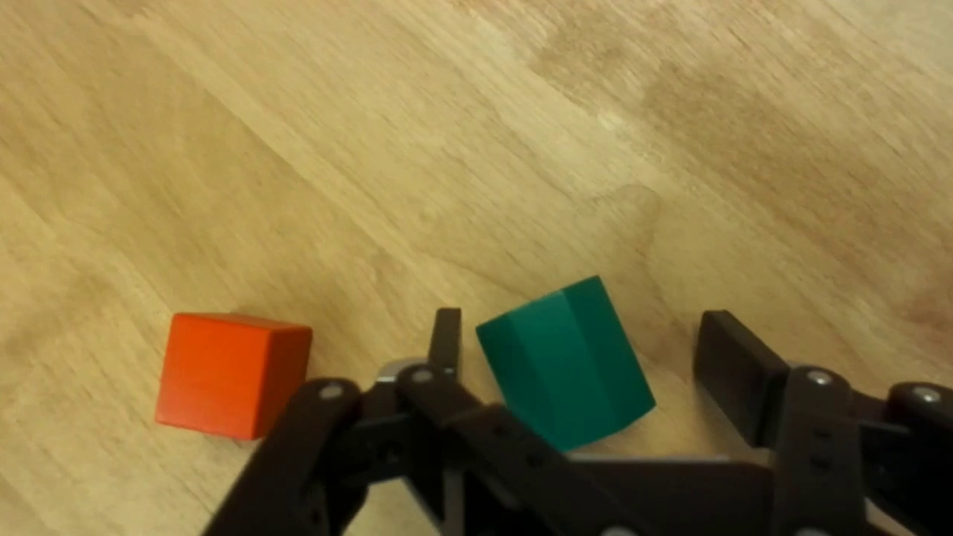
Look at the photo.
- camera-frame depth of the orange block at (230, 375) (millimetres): 160
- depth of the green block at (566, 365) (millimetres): 137
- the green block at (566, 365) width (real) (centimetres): 3.6
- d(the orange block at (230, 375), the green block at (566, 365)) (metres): 0.098
